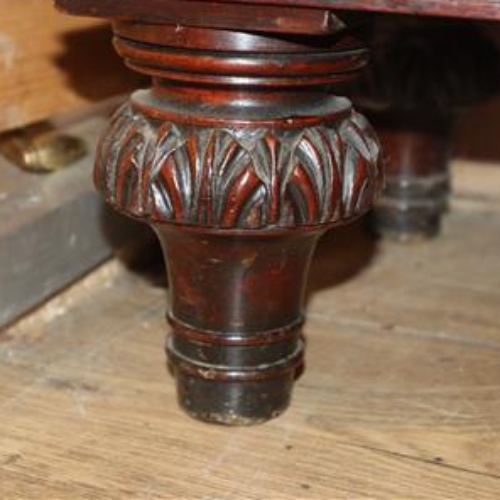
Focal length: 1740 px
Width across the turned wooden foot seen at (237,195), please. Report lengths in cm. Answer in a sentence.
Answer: It measures about 12.4 centimetres.
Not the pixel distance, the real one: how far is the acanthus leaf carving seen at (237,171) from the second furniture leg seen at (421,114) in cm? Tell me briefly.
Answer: roughly 38.8 centimetres
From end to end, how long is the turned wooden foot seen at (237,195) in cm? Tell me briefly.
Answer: Estimated 17.8 centimetres.
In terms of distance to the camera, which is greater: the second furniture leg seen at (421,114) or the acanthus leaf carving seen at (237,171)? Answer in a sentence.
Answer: The second furniture leg sits farther back.
